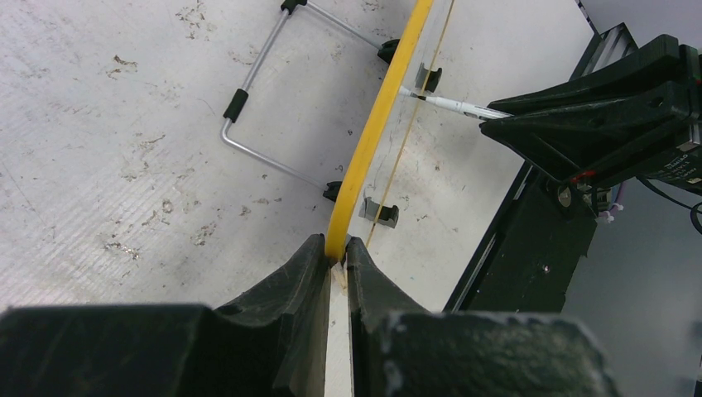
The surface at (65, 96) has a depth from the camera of 9.3 inches.
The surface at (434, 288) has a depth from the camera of 14.4 inches.
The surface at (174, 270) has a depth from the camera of 10.0 inches.
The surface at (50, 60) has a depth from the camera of 9.2 inches.
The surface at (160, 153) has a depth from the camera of 10.2 inches.
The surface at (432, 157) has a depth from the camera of 15.1 inches.
